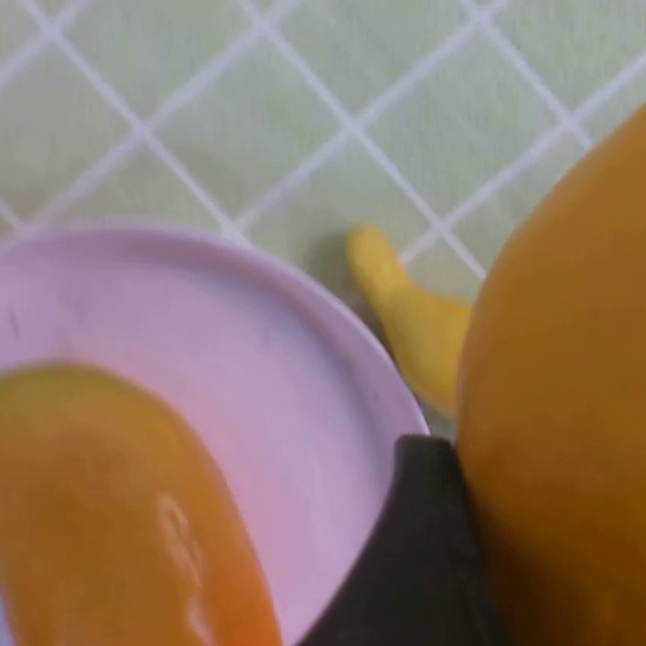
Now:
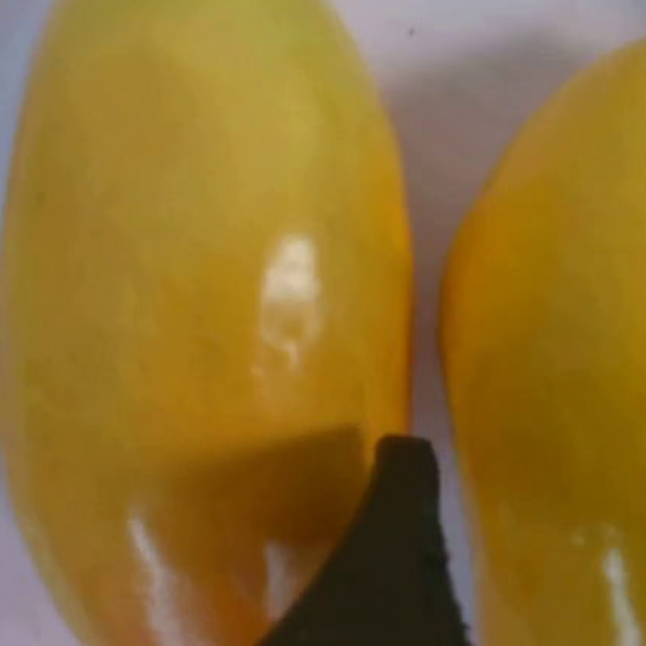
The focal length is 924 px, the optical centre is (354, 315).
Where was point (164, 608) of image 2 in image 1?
out of view
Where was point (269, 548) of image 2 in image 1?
out of view
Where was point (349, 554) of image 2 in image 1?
on the gripper
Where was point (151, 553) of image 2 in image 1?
out of view
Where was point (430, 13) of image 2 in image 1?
[128, 345]
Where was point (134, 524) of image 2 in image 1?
out of view
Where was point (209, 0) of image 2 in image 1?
out of view
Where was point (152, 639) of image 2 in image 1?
out of view
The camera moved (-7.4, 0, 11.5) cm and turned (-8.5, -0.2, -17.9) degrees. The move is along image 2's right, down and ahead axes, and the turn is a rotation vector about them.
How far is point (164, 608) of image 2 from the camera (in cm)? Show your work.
Match in image 1: out of view, so can't triangulate
Estimated depth ≈ 11.9 cm
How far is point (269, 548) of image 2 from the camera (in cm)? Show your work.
Match in image 1: out of view, so can't triangulate
Estimated depth ≈ 11.7 cm
